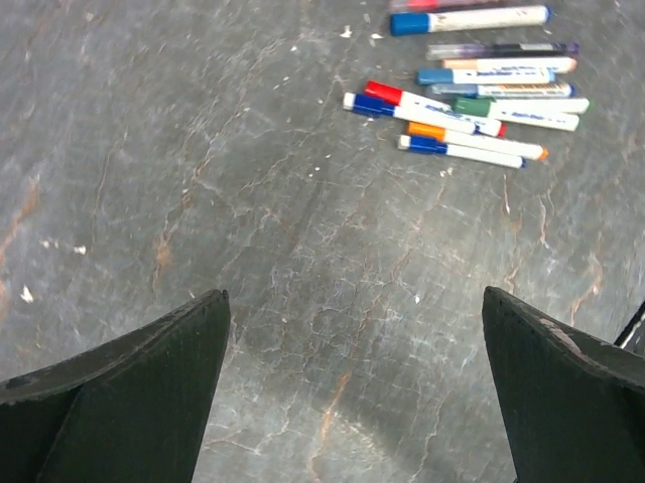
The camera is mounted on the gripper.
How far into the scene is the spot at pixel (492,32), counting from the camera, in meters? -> The spot at pixel (492,32) sits 0.371 m from the camera.
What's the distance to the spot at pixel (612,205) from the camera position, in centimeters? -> The spot at pixel (612,205) is at a depth of 36.5 cm.
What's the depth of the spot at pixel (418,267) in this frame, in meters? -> The spot at pixel (418,267) has a depth from the camera of 0.349 m.
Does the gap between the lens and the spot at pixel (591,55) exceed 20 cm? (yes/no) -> yes
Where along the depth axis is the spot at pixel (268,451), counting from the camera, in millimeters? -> From where the picture was taken, the spot at pixel (268,451) is about 331 mm away.
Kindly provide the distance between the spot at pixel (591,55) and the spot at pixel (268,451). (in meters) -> The straight-line distance between the spot at pixel (591,55) and the spot at pixel (268,451) is 0.436 m.
